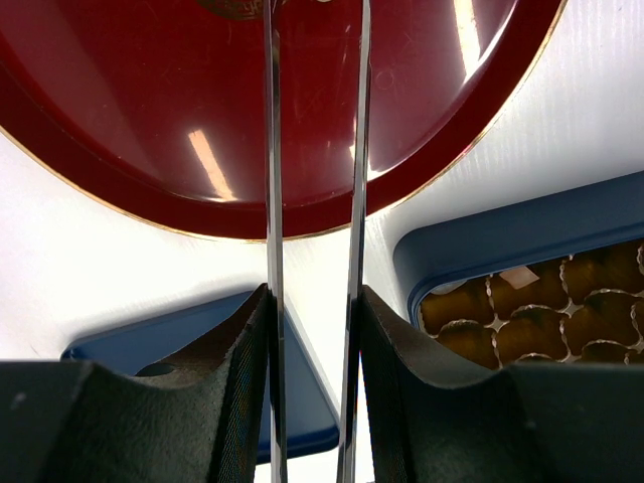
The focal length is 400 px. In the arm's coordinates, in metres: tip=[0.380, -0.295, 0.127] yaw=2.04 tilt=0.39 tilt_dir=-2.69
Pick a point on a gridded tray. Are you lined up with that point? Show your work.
Gridded tray: pixel (569, 309)
Where the gripper would land: (313, 194)
Error right in the image ~ 0.148 m
Error up in the image ~ -0.053 m
Image right, in the arm's axes = (cos(yaw), sin(yaw)) = (cos(2.04), sin(2.04)) = (-0.452, 0.892)
Image up, in the arm's axes = (-sin(yaw), cos(yaw)) = (-0.892, -0.452)
Move = error right * image right + error up * image up = 0.148 * (-0.452, 0.892) + (-0.053) * (-0.892, -0.452) = (-0.020, 0.156) m
Target = tip + move = (0.380, -0.295) + (-0.020, 0.156) = (0.360, -0.139) m
Distance to move = sqrt((-0.020)**2 + 0.156**2) = 0.157 m
Lined up (within 0.02 m)? 0.157 >= 0.02, so no
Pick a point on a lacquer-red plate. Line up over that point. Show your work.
Lacquer-red plate: pixel (133, 96)
Where the gripper would land: (313, 194)
Error right in the image ~ -0.099 m
Error up in the image ~ 0.056 m
Image right, in the arm's axes = (cos(yaw), sin(yaw)) = (cos(2.04), sin(2.04)) = (-0.452, 0.892)
Image up, in the arm's axes = (-sin(yaw), cos(yaw)) = (-0.892, -0.452)
Move = error right * image right + error up * image up = -0.099 * (-0.452, 0.892) + 0.056 * (-0.892, -0.452) = (-0.005, -0.114) m
Target = tip + move = (0.380, -0.295) + (-0.005, -0.114) = (0.375, -0.409) m
Distance to move = sqrt((-0.005)**2 + (-0.114)**2) = 0.114 m
Lined up before moving (within 0.02 m)? 0.114 >= 0.02, so no
